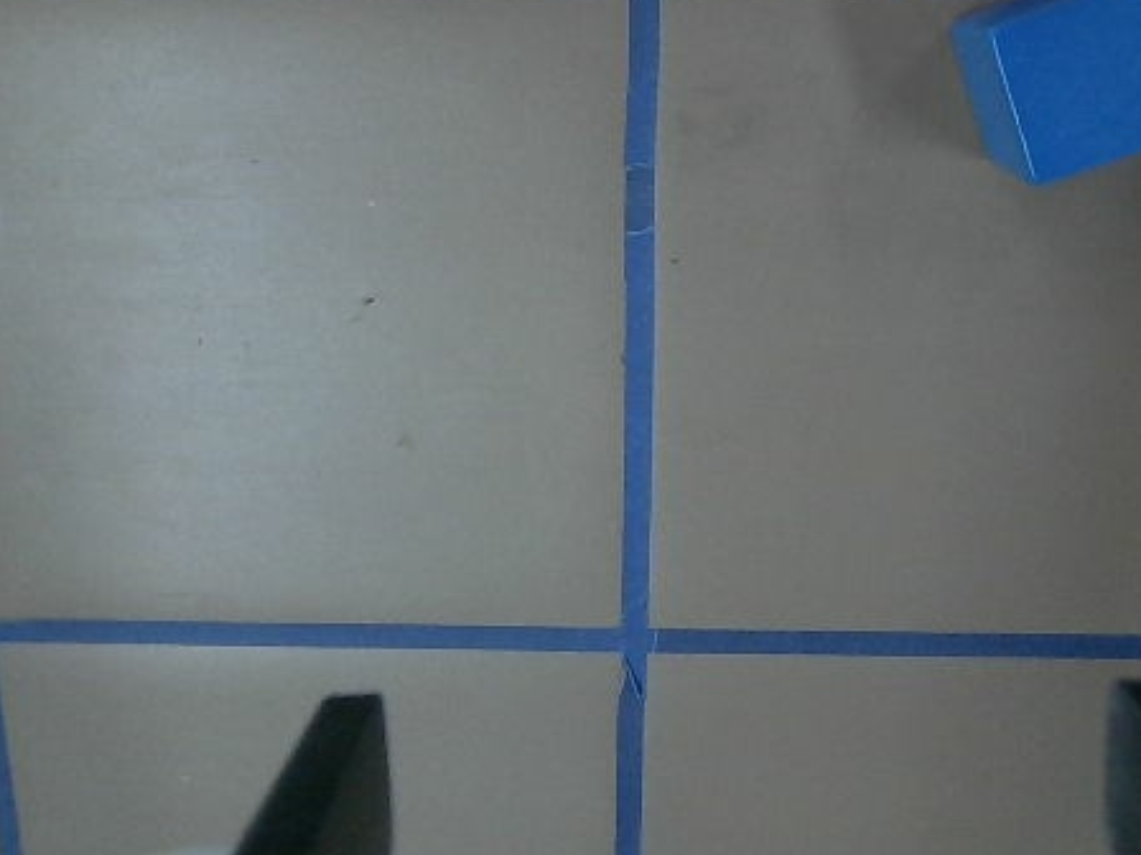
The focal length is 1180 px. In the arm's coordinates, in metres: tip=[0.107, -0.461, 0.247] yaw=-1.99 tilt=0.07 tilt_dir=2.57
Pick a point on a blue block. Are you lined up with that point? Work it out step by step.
Blue block: at (1073, 82)
Going straight down, the gripper lands at: (695, 320)
Error right in the picture ≈ 0.108 m
Error up in the picture ≈ 0.079 m
Picture right, in the arm's axes = (cos(yaw), sin(yaw)) = (cos(-1.99), sin(-1.99)) = (-0.407, -0.913)
Picture up, in the arm's axes = (-sin(yaw), cos(yaw)) = (0.913, -0.407)
Move = error right * picture right + error up * picture up = 0.108 * (-0.407, -0.913) + 0.079 * (0.913, -0.407) = (0.028, -0.131) m
Goal = tip + move = (0.107, -0.461) + (0.028, -0.131) = (0.135, -0.592) m
Distance to move = sqrt(0.028^2 + (-0.131)^2) = 0.134 m
Lined up (within 0.02 m)? 0.134 >= 0.02, so no
